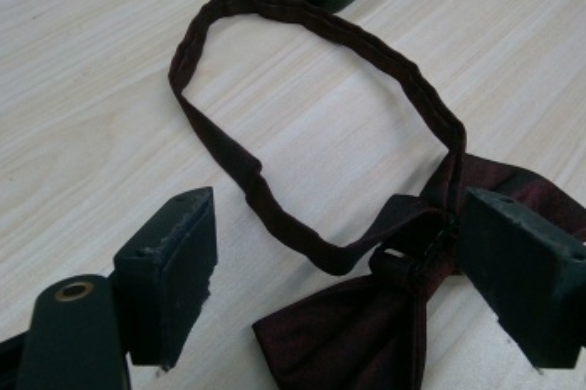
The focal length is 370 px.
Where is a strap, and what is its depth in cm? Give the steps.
Pixel: (395, 64)
Edges: (234, 179), (401, 54)
Size in pixels = sqrt((401 - 234)^2 + (179 - 54)^2) = 209 px
Real size ≈ 9.8 cm
Distance from the camera = focal length * real size / size in pixels = 370 * 9.8 / 209 = 17.3 cm
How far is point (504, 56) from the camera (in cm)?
19.2
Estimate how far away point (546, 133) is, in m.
0.17
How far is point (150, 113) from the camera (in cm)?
17.4
